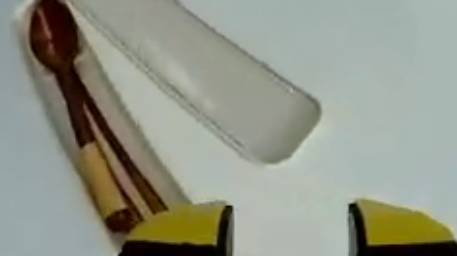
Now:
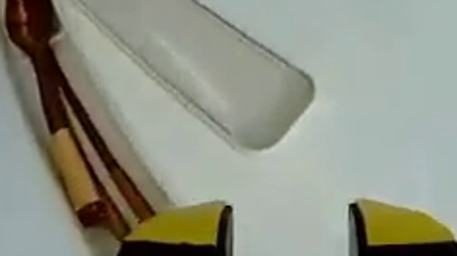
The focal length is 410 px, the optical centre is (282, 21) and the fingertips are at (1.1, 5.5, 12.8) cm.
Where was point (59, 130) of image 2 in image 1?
[86, 145]
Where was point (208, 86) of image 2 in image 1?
[223, 106]
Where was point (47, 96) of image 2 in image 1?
[74, 112]
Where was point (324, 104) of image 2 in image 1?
[330, 124]
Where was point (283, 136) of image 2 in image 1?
[293, 153]
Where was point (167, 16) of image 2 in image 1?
[184, 41]
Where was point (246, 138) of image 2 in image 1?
[259, 153]
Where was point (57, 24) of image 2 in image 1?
[81, 45]
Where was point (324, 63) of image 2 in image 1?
[329, 87]
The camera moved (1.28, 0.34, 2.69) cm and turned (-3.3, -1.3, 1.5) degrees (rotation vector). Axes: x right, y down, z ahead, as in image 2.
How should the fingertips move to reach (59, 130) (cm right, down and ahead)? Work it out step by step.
Same point in image 1: (86, 145)
Lens distortion: too large to triangulate
Depth ≈ 19.4 cm
Right of the camera ≈ -12.2 cm
Down from the camera ≈ 5.9 cm
From the fingertips = (right, down, depth) - fingertips = (-12.2, 5.9, 19.4) - (1.1, 5.5, 12.8) = (-13.3, 0.4, 6.6) cm
Between the fingers? no
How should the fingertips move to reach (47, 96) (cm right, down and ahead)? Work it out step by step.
Same point in image 1: (74, 112)
Lens distortion: too large to triangulate
Depth ≈ 21.4 cm
Right of the camera ≈ -14.1 cm
Down from the camera ≈ 4.4 cm
From the fingertips = (right, down, depth) - fingertips = (-14.1, 4.4, 21.4) - (1.1, 5.5, 12.8) = (-15.2, -1.1, 8.6) cm
Between the fingers? no
